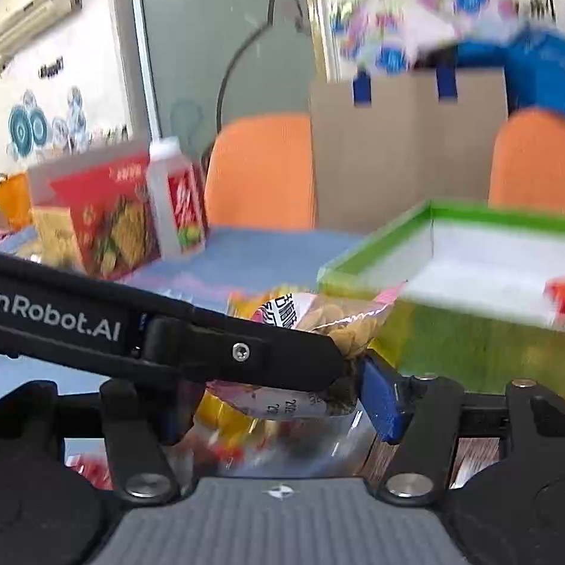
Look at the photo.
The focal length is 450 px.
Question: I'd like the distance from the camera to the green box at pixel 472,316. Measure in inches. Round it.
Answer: About 9 inches from the camera.

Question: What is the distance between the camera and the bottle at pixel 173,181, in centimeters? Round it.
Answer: Approximately 55 centimeters.

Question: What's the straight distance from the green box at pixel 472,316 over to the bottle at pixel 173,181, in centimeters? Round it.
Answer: Around 41 centimeters.

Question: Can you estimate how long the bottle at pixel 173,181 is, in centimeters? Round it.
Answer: Roughly 15 centimeters at its longest.

